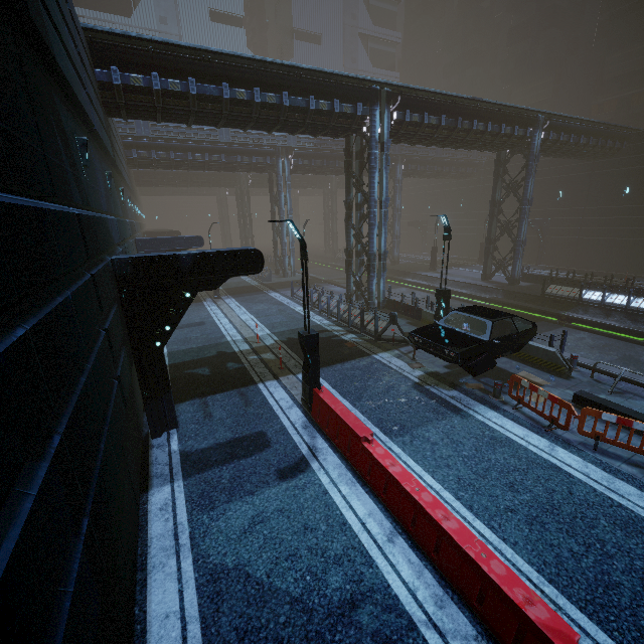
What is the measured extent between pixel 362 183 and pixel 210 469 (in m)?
16.6

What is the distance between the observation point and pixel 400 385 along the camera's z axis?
37.0 feet

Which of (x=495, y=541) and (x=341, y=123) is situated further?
(x=341, y=123)

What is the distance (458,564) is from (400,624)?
1207 millimetres

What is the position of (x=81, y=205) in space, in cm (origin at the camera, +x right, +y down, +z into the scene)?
(-522, -252, 698)

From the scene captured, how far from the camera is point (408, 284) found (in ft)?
106

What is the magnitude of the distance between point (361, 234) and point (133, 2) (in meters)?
49.6

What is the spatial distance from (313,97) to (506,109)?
14191 millimetres

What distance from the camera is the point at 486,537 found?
19.3 feet

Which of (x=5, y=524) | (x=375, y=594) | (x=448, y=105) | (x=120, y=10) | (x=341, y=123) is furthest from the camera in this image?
(x=120, y=10)

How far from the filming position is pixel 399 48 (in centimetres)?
6138

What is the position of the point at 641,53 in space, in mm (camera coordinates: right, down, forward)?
(36339, -30502, 36625)

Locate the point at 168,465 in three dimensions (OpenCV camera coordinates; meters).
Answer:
(-3.77, 3.52, 7.91)

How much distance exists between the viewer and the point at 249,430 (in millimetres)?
9148

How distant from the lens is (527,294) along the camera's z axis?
77.0ft

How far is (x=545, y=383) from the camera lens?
11078mm

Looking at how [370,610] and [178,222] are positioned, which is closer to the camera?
[370,610]

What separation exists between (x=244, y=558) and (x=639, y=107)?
189 ft

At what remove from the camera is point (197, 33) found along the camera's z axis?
44688 mm

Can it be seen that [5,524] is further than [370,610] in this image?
No

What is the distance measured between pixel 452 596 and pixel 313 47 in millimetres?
67281

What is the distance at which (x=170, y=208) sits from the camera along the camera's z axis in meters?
77.9

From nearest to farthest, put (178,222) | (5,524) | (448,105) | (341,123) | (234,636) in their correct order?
(5,524), (234,636), (341,123), (448,105), (178,222)
